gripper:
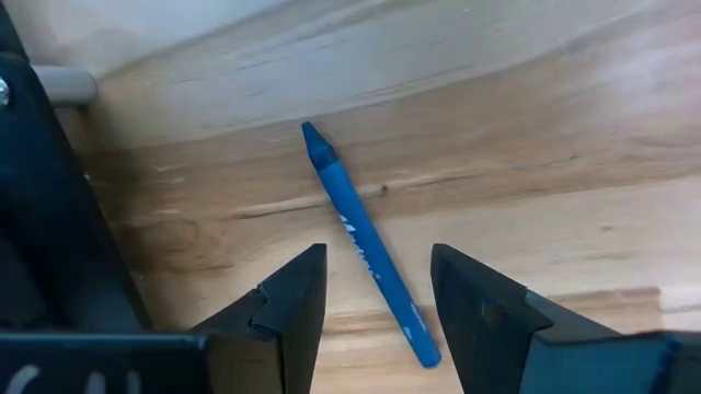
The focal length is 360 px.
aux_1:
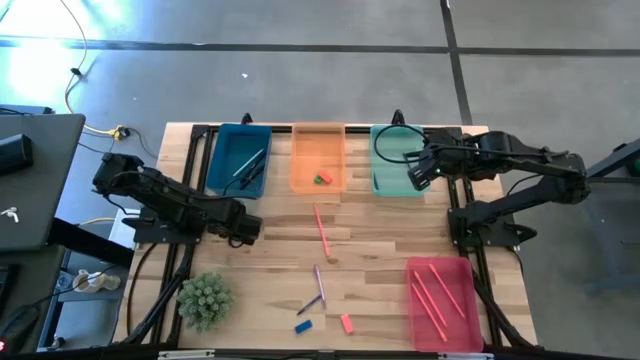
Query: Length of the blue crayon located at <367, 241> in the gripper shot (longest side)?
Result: 3.6 in.
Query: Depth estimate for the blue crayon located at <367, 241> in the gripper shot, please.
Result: 4.4 in.
